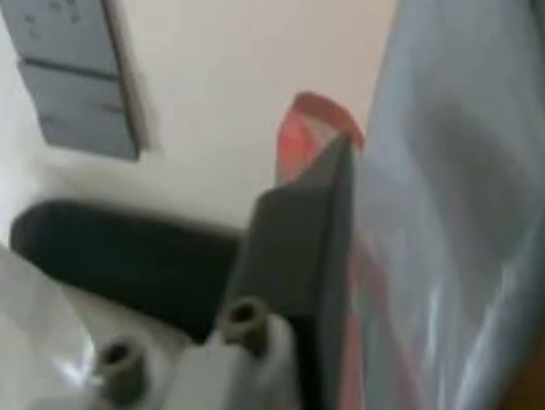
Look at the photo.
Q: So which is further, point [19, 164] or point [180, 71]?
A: point [19, 164]
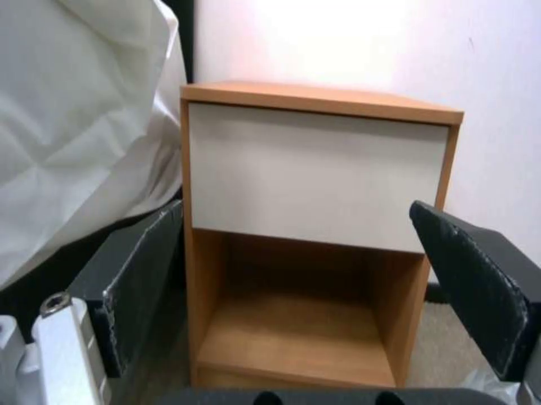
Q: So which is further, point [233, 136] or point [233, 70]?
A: point [233, 70]
